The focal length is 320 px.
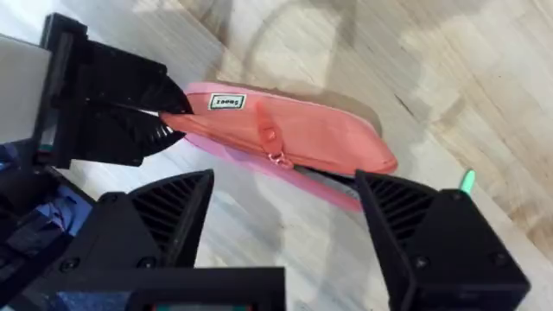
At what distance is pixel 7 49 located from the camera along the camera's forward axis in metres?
0.161

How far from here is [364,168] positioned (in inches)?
10.81

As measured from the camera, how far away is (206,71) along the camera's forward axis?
0.346 m

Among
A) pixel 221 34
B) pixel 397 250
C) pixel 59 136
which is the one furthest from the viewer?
pixel 221 34

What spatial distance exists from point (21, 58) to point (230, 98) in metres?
0.167

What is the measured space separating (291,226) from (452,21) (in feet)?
0.945

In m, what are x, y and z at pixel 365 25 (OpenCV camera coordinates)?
(0.083, -0.122, 0.307)

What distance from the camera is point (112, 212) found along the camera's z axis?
0.131m

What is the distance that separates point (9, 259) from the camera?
1.793 metres

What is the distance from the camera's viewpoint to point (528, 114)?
1.043ft

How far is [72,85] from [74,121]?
23mm

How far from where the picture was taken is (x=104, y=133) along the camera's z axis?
235 mm

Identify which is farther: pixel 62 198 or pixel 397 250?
pixel 62 198

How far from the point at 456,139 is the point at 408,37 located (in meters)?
0.121

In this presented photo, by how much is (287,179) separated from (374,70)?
14.4 centimetres

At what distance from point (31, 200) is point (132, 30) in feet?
0.826

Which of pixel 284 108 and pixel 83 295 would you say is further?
pixel 284 108

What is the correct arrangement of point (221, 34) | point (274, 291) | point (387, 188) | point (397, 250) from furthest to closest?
point (221, 34), point (387, 188), point (397, 250), point (274, 291)

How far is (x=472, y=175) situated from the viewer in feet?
1.130

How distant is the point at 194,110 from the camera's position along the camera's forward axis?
313mm

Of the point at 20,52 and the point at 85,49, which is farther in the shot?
the point at 85,49

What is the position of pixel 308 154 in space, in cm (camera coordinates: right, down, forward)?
(2.4, 0.3, 27.4)

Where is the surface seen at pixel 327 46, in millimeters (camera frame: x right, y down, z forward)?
(47, -106, 319)
